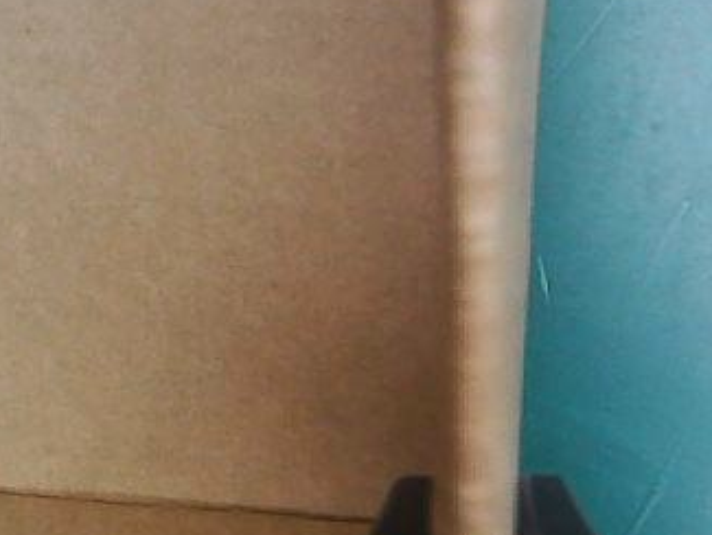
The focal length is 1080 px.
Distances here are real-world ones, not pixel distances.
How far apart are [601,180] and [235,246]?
0.310ft

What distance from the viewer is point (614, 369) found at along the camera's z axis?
238 millimetres

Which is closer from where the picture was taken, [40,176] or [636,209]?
[40,176]

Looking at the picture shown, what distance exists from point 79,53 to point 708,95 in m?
0.133

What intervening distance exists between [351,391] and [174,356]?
3.1cm

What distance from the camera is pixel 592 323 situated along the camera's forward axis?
0.784 feet

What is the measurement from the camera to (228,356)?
0.617 feet

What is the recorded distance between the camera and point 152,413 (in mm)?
195

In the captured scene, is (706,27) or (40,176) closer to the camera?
(40,176)

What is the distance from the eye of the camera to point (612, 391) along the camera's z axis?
23.8cm

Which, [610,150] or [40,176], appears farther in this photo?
[610,150]

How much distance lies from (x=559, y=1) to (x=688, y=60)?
0.032 m

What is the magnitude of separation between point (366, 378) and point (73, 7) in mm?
75

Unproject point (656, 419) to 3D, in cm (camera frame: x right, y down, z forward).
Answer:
(6.7, 3.4, 23.6)

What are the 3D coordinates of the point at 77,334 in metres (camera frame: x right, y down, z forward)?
(-0.048, 0.012, 0.193)

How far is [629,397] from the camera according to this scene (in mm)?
237

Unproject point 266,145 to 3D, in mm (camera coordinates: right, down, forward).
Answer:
(-14, -19, 176)

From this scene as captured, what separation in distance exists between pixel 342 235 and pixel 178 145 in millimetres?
30

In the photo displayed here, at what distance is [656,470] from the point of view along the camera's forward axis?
0.236m

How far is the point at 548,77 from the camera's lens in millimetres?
241

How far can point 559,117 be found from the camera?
9.46 inches
